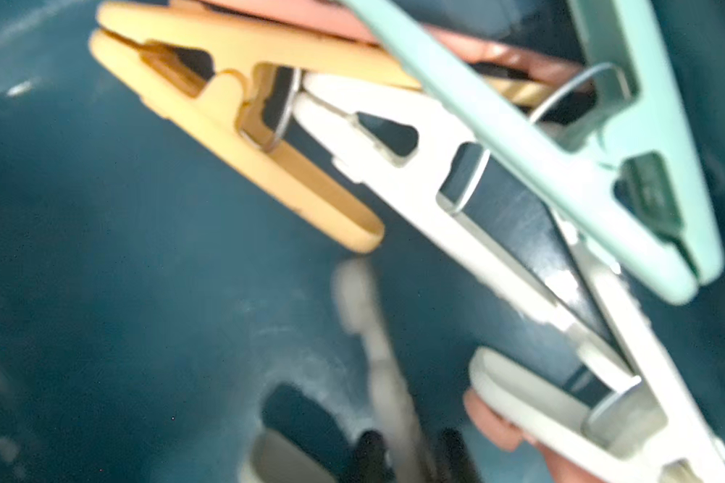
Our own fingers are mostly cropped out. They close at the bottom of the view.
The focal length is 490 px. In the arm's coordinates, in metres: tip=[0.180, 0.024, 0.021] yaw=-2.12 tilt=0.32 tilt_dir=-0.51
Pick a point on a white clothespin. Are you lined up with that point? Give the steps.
White clothespin: pixel (375, 337)
Spot straight below the gripper: (415, 464)
Gap right in the picture: about -0.008 m
Gap up in the picture: about 0.021 m
Picture right, in the arm's axes = (cos(yaw), sin(yaw)) = (cos(-2.12), sin(-2.12)) = (-0.522, -0.853)
Picture up, in the arm's axes = (-sin(yaw), cos(yaw)) = (0.853, -0.522)
Move = gap right * picture right + gap up * picture up = -0.008 * (-0.522, -0.853) + 0.021 * (0.853, -0.522) = (0.022, -0.004) m
New position = tip + move = (0.180, 0.024) + (0.022, -0.004) = (0.202, 0.020) m
Length of the move = sqrt(0.022^2 + (-0.004)^2) = 0.022 m
Lined up (within 0.02 m)? 0.022 >= 0.02, so no
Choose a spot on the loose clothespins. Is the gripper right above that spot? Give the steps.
Loose clothespins: pixel (441, 171)
Spot straight below the gripper: (415, 464)
Gap right in the picture: about 0.004 m
Gap up in the picture: about 0.054 m
Picture right, in the arm's axes = (cos(yaw), sin(yaw)) = (cos(-2.12), sin(-2.12)) = (-0.522, -0.853)
Picture up, in the arm's axes = (-sin(yaw), cos(yaw)) = (0.853, -0.522)
Move = gap right * picture right + gap up * picture up = 0.004 * (-0.522, -0.853) + 0.054 * (0.853, -0.522) = (0.044, -0.032) m
New position = tip + move = (0.180, 0.024) + (0.044, -0.032) = (0.224, -0.008) m
Length of the move = sqrt(0.044^2 + (-0.032)^2) = 0.054 m
Lined up (within 0.02 m)? 0.054 >= 0.02, so no
